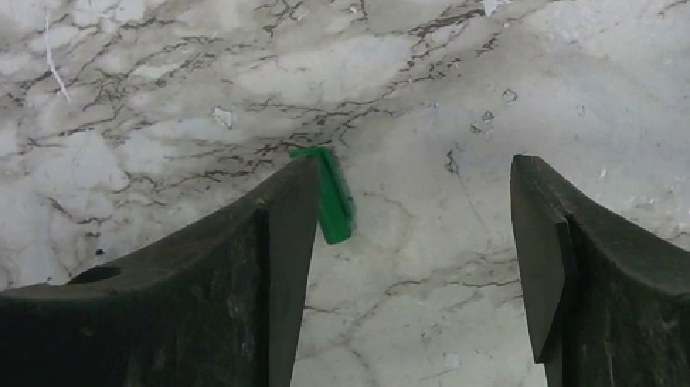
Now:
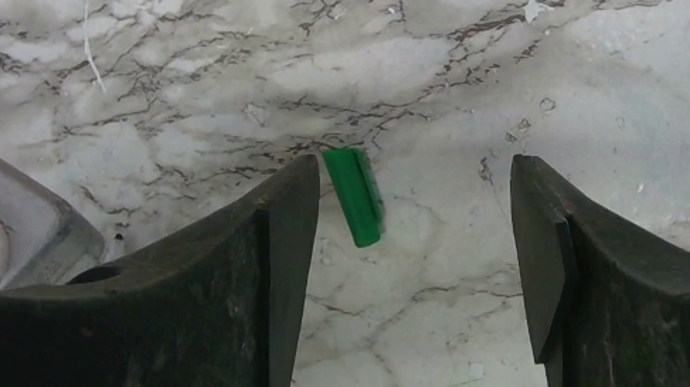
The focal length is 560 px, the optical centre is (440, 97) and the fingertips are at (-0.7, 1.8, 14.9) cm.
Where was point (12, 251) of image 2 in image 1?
out of view
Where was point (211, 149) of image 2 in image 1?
[180, 154]
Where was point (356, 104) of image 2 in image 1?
[322, 103]
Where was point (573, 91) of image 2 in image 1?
[533, 82]
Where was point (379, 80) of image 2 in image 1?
[343, 78]
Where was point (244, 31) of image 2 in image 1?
[208, 36]
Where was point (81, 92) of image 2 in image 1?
[45, 103]
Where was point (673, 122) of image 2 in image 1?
[632, 108]
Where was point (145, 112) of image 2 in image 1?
[111, 120]
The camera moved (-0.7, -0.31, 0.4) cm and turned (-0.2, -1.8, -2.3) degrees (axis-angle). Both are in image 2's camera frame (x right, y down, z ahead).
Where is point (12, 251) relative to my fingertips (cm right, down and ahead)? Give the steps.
Same point in image 1: out of view, so can't triangulate
Depth by eye ≈ 13.2 cm
Right of the camera ≈ -10.3 cm
Down from the camera ≈ 3.7 cm
Offset = (right, down, depth) - fingertips = (-10.3, 3.7, 13.2) - (-0.7, 1.8, 14.9) = (-9.6, 1.9, -1.7) cm
Between the fingers? no
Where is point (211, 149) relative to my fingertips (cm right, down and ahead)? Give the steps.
Same point in image 1: (180, 154)
Lens distortion: small
With the camera's turn undone = (180, 154) rotated by (0.2, 1.8, 2.3) degrees = (199, 141)
Shift in x = 199 - 211 = -12 px
Pixels from centre = 199 - 440 = -241 px
Depth = (focal length × move right - pixels from centre × move ahead) / shift = (560 × (-0.7) - (-241) × 0.4) / (-12) = (-392 - (-96.4)) / (-12) = -295.6 / (-12) = 24.6 cm
Right of the camera = (x - centre x) × depth / focal length = (211 - 440) × 24.6 / 560 = -10.1 cm
Down from the camera = (y - centre y) × depth / focal length = (149 - 97) × 24.6 / 560 = 2.3 cm
Offset = (right, down, depth) - fingertips = (-10.1, 2.3, 24.6) - (-0.7, 1.8, 14.9) = (-9.4, 0.5, 9.7) cm
Between the fingers? no
